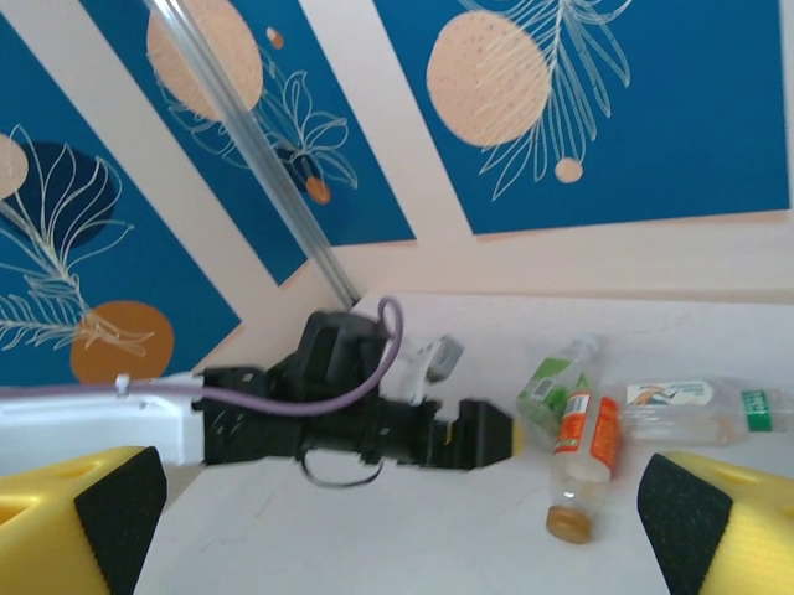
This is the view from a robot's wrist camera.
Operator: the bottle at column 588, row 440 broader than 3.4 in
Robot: nope
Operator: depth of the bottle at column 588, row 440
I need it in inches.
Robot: 19.5 in
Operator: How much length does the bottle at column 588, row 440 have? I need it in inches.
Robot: 6.0 in
